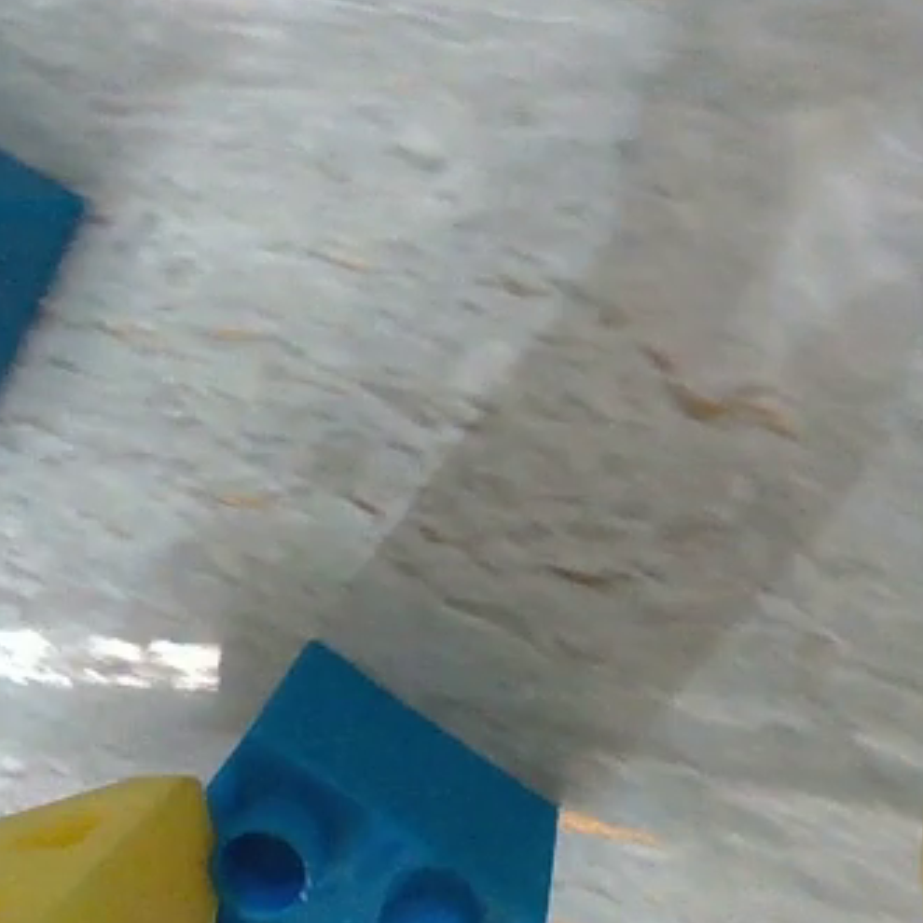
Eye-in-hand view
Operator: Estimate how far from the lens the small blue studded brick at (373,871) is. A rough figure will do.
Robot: Its depth is about 10 centimeters.
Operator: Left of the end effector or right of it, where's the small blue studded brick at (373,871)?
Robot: Left, no doubt.
